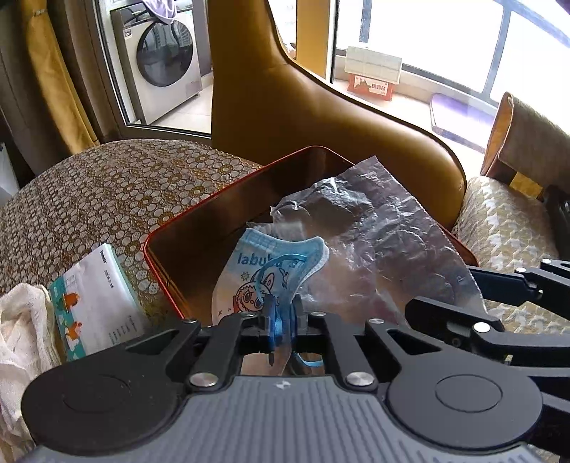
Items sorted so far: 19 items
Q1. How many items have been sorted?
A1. 19 items have been sorted so far.

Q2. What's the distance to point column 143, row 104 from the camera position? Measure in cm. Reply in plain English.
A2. Roughly 131.2 centimetres.

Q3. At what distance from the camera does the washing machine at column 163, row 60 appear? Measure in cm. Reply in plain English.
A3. Looks like 127.6 centimetres.

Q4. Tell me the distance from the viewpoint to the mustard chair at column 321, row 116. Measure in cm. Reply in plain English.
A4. About 49.0 centimetres.

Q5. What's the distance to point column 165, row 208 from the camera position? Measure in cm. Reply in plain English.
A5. That's 28.0 centimetres.

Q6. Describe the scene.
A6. A black gripper is at a table with a patterned brown covering, where a dark container with a reddish rim holds crinkled clear plastic and a printed wrapper. A small printed box and a pale cloth lie to the left. Behind the table are a glossy brown-gold seat back, bright windows and a front-loading washing machine.

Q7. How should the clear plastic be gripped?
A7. Pinch a fold of it gently, since it is thin and crinkles easily.

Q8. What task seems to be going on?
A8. The gripper seems to be handling plastic packaging at the dark container, either putting it in or taking it out.

